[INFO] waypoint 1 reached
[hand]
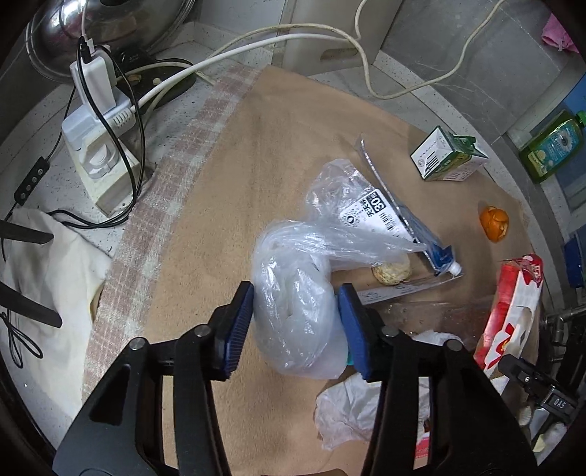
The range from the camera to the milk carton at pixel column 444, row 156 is 20 centimeters.
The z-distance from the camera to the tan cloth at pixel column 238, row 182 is 18 centimeters.
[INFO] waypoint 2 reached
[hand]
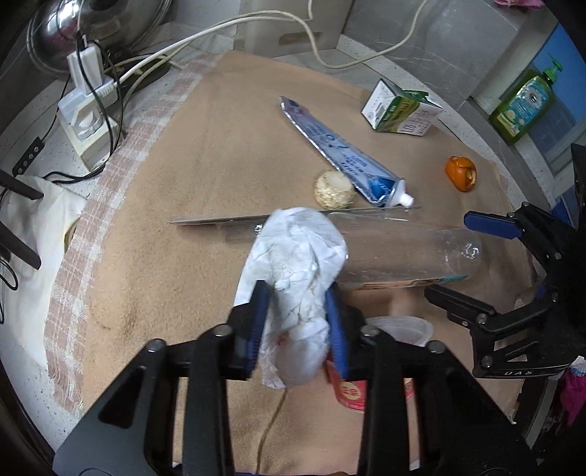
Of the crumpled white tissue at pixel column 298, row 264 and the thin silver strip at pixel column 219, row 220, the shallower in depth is the crumpled white tissue.
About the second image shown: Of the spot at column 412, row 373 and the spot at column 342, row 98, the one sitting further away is the spot at column 342, row 98.
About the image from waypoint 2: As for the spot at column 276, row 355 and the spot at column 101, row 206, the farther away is the spot at column 101, row 206.
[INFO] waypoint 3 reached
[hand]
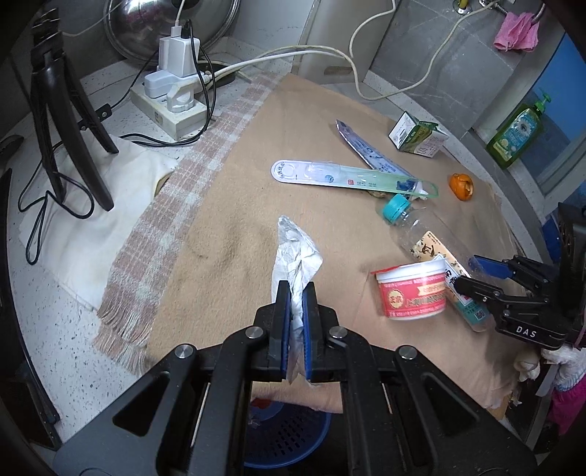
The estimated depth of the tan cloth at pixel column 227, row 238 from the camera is 18 centimeters.
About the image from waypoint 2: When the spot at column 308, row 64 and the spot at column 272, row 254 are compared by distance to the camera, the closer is the spot at column 272, row 254.
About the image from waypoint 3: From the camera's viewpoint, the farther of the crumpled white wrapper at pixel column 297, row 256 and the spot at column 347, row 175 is the spot at column 347, row 175.
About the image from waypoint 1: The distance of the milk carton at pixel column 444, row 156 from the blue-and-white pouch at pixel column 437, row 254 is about 12 centimeters.
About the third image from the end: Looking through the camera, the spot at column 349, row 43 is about 28 centimeters away.
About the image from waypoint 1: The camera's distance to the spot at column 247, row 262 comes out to 16 centimeters.
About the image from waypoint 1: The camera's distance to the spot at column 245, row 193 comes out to 18 centimeters.
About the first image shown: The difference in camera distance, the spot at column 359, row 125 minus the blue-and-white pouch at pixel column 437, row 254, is 7 centimeters.
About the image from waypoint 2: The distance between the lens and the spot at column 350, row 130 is 25 centimeters.
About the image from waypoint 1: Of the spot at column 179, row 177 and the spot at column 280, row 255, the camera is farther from the spot at column 179, row 177.
